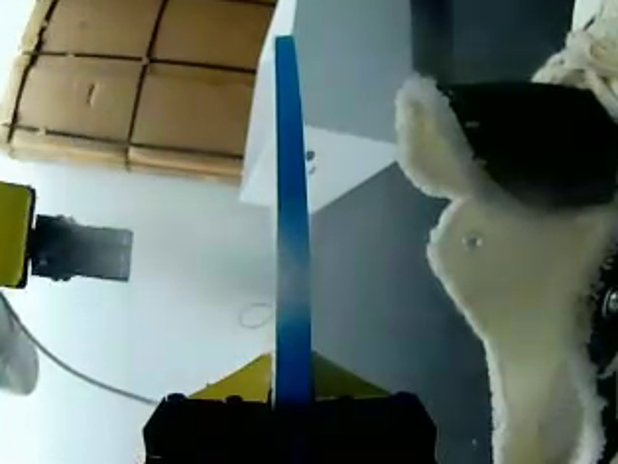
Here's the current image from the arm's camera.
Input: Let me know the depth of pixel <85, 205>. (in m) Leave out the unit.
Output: 1.43
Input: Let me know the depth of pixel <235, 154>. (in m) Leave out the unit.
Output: 1.46
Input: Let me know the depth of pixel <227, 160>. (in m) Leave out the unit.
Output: 1.46
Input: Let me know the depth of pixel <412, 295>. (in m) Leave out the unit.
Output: 0.38
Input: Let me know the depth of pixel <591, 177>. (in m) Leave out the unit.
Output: 0.09
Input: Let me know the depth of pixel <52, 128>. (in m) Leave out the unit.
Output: 1.32
